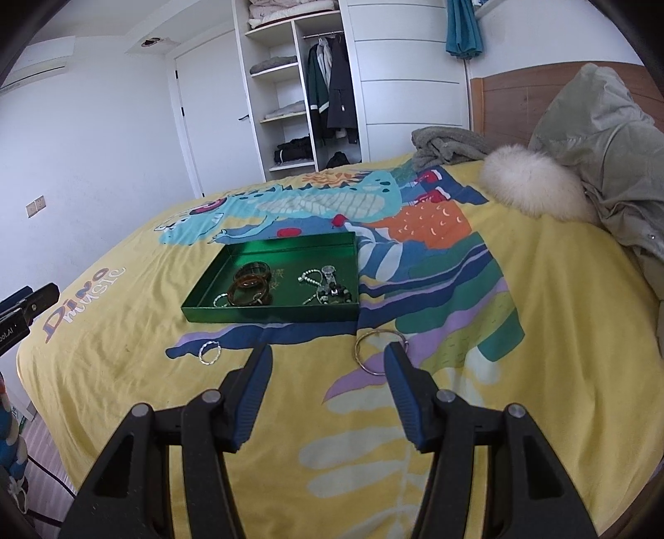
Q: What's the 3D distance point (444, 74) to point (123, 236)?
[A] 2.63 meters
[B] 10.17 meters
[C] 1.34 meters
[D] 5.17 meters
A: [A]
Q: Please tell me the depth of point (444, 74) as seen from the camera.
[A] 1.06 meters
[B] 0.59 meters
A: [A]
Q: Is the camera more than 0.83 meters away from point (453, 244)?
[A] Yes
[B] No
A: [B]
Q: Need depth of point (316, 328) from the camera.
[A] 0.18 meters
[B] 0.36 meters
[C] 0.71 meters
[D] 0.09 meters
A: [B]
